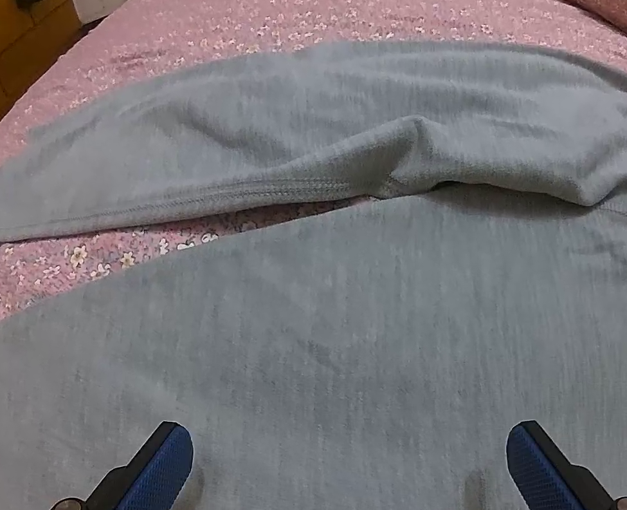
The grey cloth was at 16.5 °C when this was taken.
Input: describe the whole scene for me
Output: A grey piece of fabric, maybe a garment, is spread over a pink floral surface, with its far part folded or bunched and a stitched hem showing. Two dark gripper fingers with blue pads come in from the bottom left and bottom right. A bit of brown, wood-like material shows in the top left corner.
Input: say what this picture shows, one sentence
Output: A gripper's two fingers are over a grey cloth laid out on a pink flower-patterned cover.
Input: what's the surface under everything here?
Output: Pink floral fabric, likely bedding
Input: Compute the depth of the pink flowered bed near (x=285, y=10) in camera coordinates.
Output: Roughly 36.9 cm
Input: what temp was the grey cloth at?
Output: The grey cloth was at 16.5 °C.
